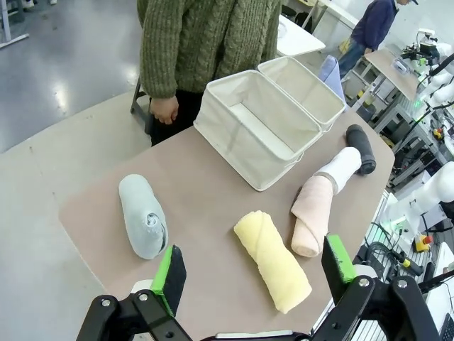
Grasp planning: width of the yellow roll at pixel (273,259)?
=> 7.6 cm
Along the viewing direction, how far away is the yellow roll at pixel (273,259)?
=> 49.8 cm
